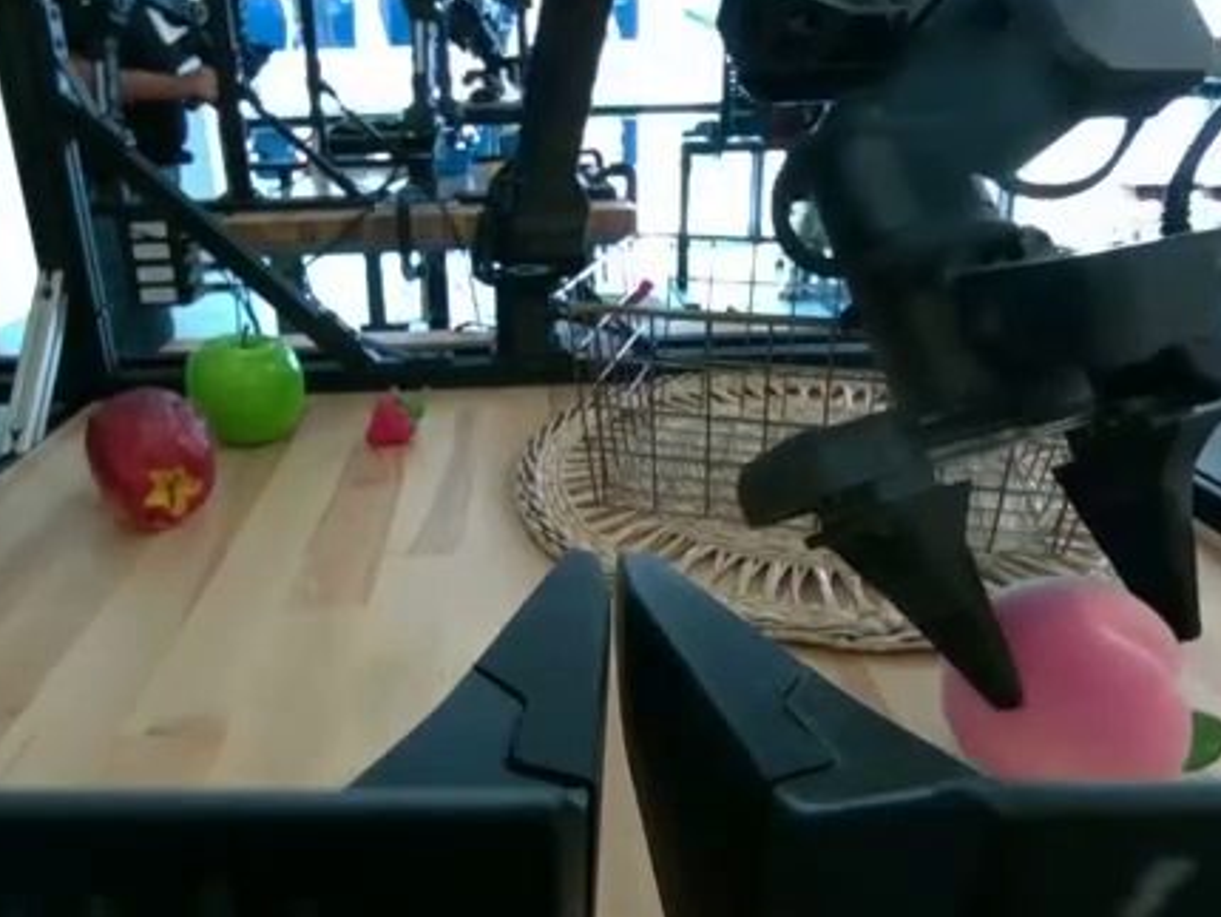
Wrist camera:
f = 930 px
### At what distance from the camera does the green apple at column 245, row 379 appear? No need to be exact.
around 62 cm

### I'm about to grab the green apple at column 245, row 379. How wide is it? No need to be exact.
around 7 cm

